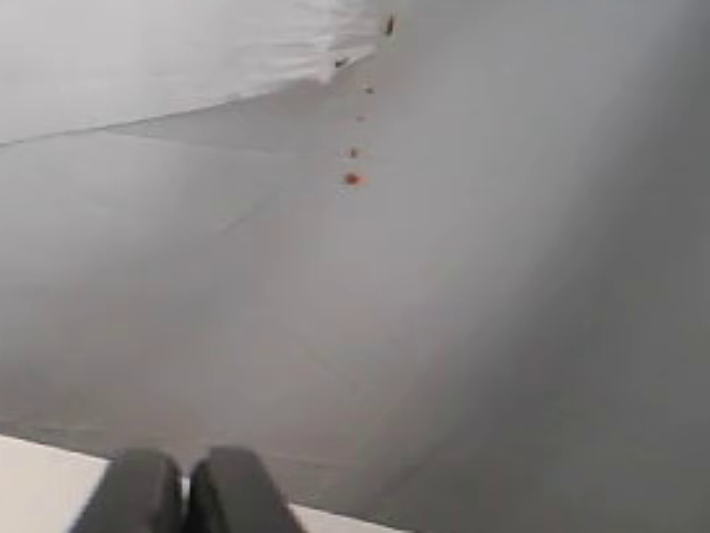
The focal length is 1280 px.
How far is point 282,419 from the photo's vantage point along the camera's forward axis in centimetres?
100.6

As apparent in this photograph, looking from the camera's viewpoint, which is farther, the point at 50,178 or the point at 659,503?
the point at 659,503

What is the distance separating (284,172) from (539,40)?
0.207 meters

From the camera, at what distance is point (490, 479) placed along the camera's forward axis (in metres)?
1.039

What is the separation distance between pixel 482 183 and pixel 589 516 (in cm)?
28.3

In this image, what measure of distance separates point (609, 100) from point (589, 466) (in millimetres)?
287

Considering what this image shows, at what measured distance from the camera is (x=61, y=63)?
0.914 meters

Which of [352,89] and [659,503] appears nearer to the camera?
[352,89]

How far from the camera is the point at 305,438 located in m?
1.012

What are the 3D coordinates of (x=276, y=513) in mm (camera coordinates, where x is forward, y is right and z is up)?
(102, -6, -20)

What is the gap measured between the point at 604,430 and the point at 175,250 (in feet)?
1.189

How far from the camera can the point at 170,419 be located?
3.261ft

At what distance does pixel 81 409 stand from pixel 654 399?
442 mm

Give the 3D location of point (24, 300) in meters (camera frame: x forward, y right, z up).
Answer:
(0.954, -0.250, -0.026)

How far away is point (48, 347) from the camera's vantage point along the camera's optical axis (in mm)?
966

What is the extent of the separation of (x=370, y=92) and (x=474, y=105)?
0.253ft

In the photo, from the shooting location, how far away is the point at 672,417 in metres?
1.044

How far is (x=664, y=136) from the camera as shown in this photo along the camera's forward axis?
0.991 m

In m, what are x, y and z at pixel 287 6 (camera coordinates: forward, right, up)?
(0.927, -0.049, 0.188)

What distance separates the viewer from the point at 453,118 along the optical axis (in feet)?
3.177
